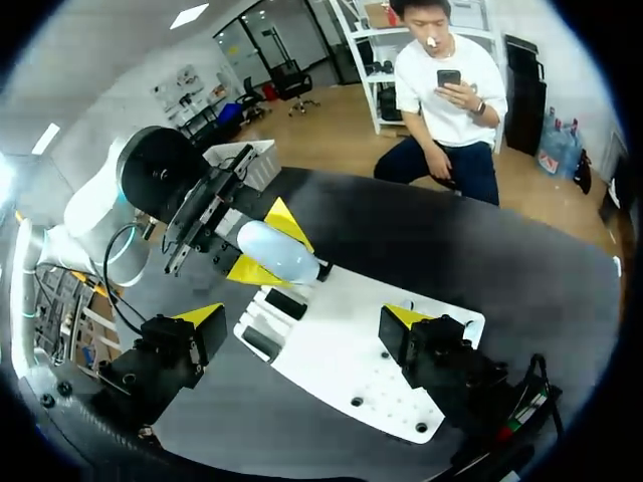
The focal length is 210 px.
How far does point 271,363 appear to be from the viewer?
0.764 ft

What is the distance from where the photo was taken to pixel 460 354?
5.0 centimetres

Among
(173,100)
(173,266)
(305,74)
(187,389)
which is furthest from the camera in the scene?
(173,100)

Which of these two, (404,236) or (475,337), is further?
(404,236)

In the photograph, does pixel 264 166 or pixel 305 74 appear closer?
pixel 264 166

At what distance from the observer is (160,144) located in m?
0.118

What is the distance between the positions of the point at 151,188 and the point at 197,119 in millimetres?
4452

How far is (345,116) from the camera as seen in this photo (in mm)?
2231

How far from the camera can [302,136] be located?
2.258 m

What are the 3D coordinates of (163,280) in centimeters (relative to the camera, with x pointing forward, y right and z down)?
(42.9, -36.4, 11.6)

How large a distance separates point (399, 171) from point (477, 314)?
2.256ft

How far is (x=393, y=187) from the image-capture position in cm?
34.2

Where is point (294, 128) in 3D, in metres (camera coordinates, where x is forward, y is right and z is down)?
(2.499, -0.193, -1.365)

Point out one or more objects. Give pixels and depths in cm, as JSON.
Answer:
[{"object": "case", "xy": [276, 251], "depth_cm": 12.1}]

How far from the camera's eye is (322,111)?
2.542 metres

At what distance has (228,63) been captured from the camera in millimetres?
3369

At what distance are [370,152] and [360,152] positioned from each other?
0.299ft

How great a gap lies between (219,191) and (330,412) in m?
0.256
